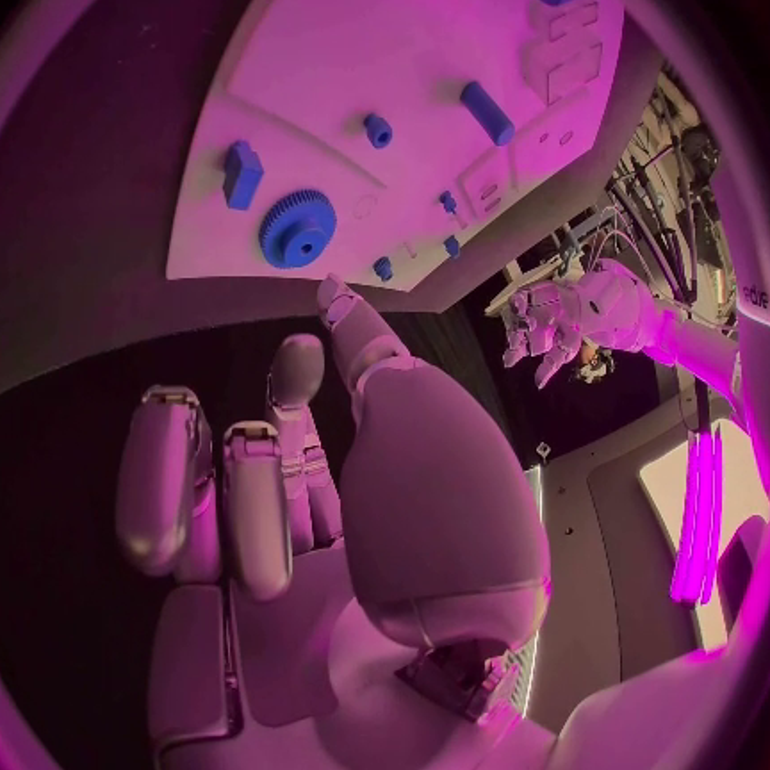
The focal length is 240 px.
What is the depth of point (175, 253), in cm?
12.2
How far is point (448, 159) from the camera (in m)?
0.160
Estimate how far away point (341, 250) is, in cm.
22.3
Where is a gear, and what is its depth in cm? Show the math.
Pixel: (296, 229)
Edges: (266, 260), (327, 198)
Size in pixels = √((327 − 266)² + (260 − 198)²) = 87 px
Physical size ≈ 5.7 cm
Depth = focal length × physical size / size in pixels = 240 × 5.7 / 87 = 15.7 cm
